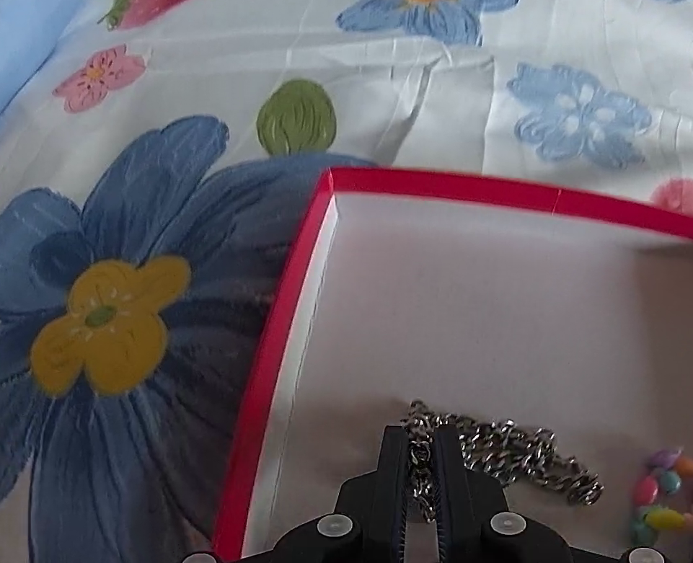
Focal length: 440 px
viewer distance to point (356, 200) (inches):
7.5
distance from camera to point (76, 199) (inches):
9.0
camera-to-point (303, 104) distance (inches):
10.4
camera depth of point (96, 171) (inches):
9.5
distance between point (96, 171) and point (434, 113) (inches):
8.4
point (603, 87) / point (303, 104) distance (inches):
8.8
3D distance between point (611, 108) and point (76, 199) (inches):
14.3
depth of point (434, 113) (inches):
10.2
